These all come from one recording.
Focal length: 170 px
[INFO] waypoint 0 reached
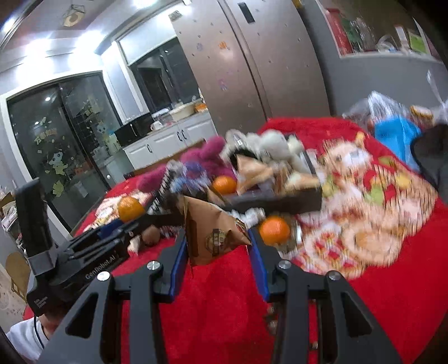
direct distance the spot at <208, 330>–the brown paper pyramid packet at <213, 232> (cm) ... 11.8
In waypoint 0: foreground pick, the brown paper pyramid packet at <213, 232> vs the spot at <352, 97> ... brown paper pyramid packet at <213, 232>
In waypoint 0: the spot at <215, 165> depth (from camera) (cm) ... 30.5
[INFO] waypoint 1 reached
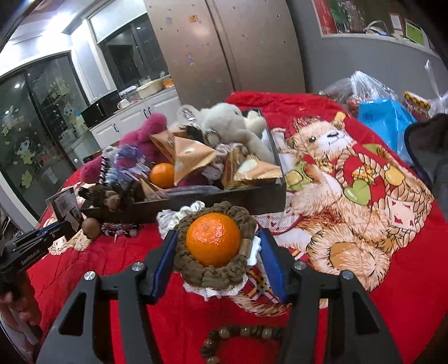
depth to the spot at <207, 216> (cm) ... 11.4
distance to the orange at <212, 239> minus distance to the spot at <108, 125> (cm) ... -147.6
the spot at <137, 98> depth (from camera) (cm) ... 155.0
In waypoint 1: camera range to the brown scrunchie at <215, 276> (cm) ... 9.2
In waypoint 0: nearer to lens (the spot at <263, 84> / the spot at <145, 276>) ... spot at <145, 276>
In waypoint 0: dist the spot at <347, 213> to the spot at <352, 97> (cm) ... 97.5
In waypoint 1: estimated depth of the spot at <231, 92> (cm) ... 103.5
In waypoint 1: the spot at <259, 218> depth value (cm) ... 17.1
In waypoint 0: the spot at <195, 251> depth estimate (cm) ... 10.5
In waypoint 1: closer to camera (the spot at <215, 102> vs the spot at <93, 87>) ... spot at <215, 102>
